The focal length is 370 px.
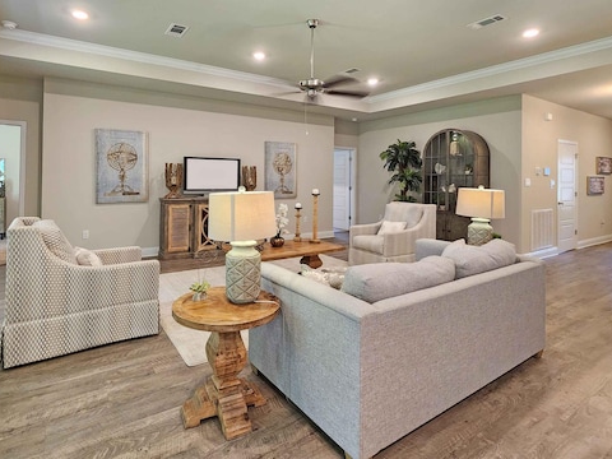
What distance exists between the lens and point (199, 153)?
6238 mm

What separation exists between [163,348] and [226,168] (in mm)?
4222

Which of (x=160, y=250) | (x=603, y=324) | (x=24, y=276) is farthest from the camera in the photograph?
(x=160, y=250)

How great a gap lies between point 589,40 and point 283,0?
3.71 m

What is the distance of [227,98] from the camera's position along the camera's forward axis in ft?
20.5

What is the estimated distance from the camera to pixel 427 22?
13.4 feet

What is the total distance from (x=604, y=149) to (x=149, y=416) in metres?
10.0

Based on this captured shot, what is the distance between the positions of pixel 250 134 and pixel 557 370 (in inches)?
223

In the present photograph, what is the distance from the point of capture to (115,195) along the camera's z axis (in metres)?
5.51

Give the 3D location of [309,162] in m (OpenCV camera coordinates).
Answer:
(0.04, -1.37, 7.69)

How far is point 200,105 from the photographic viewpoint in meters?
6.21

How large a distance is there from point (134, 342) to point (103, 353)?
9.4 inches

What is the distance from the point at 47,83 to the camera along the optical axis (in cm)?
489

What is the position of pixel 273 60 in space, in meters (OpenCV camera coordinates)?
(-0.47, -2.36, 5.19)

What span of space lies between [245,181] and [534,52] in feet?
14.9

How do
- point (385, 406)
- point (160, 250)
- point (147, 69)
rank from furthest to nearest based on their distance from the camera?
1. point (160, 250)
2. point (147, 69)
3. point (385, 406)

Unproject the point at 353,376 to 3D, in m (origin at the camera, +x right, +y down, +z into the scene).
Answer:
(0.19, 0.61, 1.57)

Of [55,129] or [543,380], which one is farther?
[55,129]

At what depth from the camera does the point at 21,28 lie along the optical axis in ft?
12.9

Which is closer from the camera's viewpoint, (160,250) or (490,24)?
(490,24)

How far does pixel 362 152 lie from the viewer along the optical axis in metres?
8.76

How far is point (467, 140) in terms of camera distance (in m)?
6.45

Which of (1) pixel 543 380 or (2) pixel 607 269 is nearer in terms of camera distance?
(1) pixel 543 380
